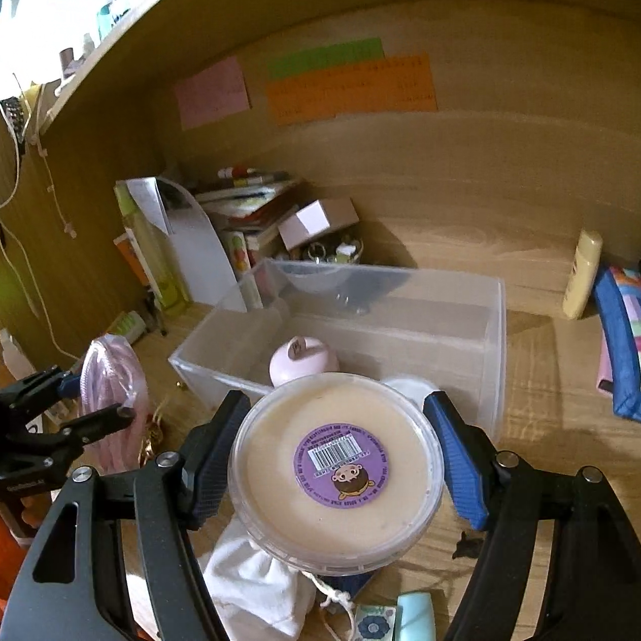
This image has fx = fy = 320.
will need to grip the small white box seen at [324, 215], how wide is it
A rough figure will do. 4 centimeters.
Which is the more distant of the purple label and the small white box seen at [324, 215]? The small white box.
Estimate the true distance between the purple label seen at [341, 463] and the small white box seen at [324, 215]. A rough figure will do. 29 centimeters.
